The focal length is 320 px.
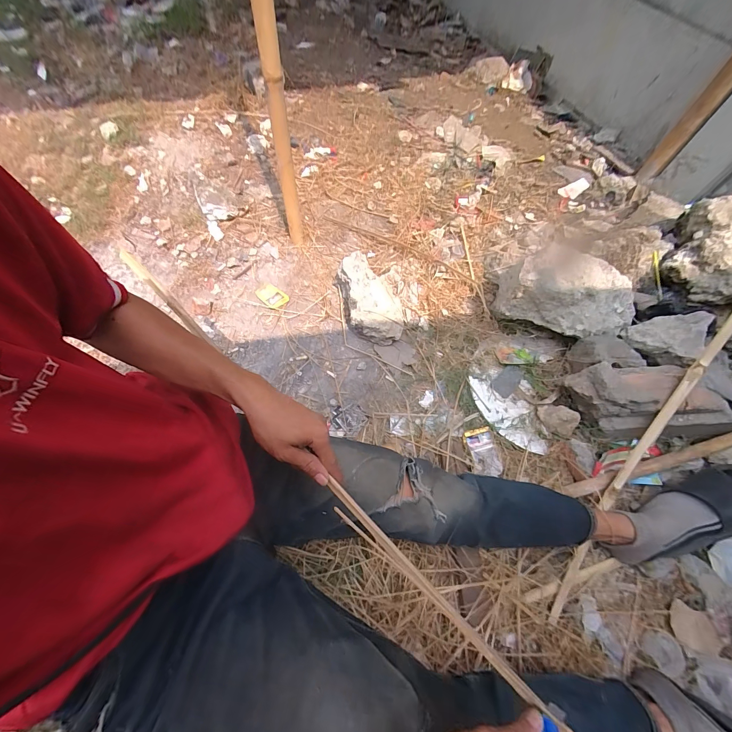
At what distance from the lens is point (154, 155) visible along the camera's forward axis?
1209 mm

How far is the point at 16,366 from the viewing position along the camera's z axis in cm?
21.7

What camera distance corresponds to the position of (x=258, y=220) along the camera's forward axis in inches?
44.92

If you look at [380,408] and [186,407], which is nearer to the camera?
[186,407]

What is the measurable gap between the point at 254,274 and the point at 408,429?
69.8 cm

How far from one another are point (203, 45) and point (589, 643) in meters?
2.81

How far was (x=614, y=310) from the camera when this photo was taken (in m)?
0.90

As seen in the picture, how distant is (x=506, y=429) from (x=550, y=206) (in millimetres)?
986

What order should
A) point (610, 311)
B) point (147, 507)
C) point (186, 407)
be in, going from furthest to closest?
point (610, 311), point (186, 407), point (147, 507)

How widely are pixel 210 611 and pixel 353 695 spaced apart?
201 mm

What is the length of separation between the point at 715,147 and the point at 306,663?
1.83 meters

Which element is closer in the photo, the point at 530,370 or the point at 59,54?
the point at 530,370

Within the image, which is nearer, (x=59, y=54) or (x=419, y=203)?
(x=419, y=203)

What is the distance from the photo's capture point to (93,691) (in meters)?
0.32

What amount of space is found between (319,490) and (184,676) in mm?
242

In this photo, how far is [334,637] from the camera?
1.402 ft

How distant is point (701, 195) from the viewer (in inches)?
45.87

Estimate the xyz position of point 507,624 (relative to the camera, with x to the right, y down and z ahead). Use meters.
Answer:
(0.279, 0.510, 0.632)

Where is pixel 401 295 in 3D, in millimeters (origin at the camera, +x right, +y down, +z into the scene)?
(116, -228, 1033)

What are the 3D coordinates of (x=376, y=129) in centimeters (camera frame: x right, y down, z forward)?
(4.6, -104.6, 141.5)

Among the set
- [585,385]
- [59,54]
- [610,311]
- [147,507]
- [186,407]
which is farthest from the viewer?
[59,54]

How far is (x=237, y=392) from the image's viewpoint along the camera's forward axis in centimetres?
36.5

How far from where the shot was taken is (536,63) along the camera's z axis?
1.65 metres
